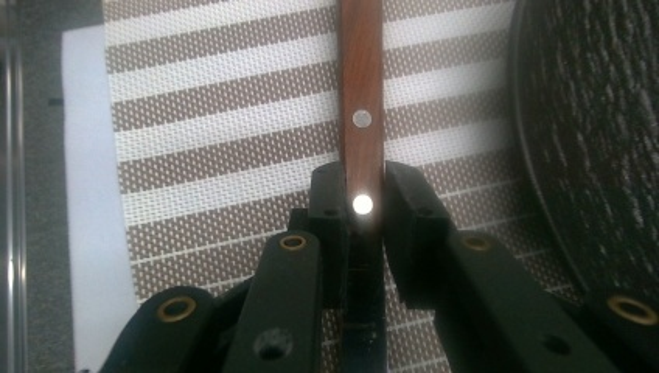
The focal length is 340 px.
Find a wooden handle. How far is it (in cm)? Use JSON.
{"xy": [359, 25], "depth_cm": 9.9}
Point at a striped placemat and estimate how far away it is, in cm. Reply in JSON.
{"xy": [223, 66], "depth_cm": 12.4}
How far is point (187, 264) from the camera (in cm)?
11.2
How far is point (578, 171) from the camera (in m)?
0.101
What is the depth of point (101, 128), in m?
0.120
